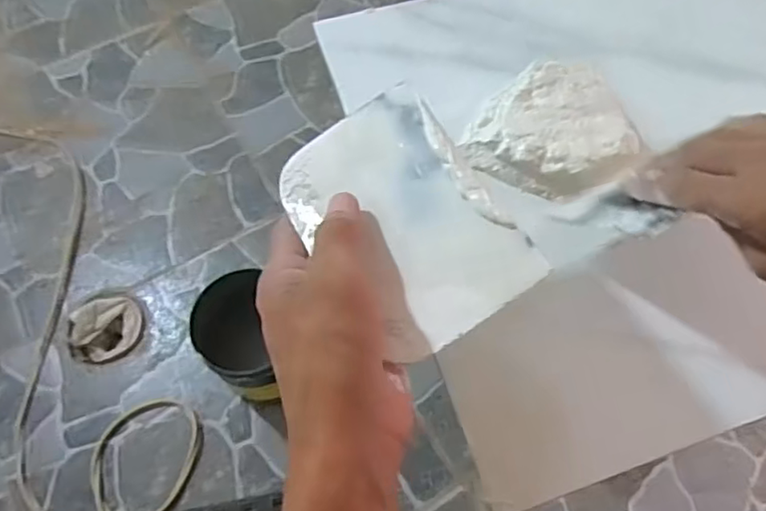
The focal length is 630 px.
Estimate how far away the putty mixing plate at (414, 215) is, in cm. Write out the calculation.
Edges: (331, 126), (481, 322)
Actual span ≈ 12.5 cm
Span in the image = √((481 - 331)² + (322 - 126)²) = 247 px
Depth = focal length · actual span / span in the image = 630 · 12.5 / 247 = 31.9 cm
